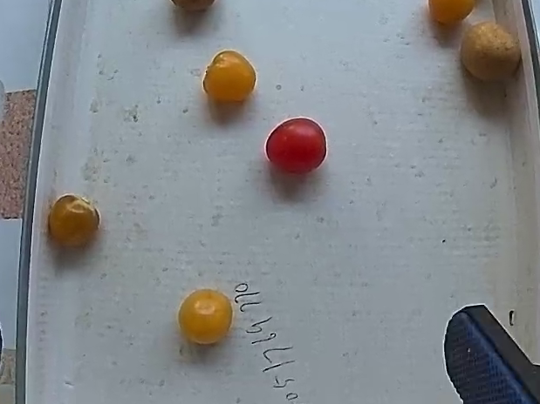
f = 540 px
If the arm is centered on the red tomato seen at 295,149 and needs to be centered on the yellow tomato seen at 203,318, does it move right or left in the camera view?
Answer: left
If a tool must reach the red tomato seen at 295,149 from the side facing the yellow tomato seen at 203,318, is that right or left, from the camera's view?
Answer: left
If you slide a card upward over the picture from the bottom, which of the red tomato seen at 295,149 or the yellow tomato seen at 203,318 disappears later?
Answer: the red tomato
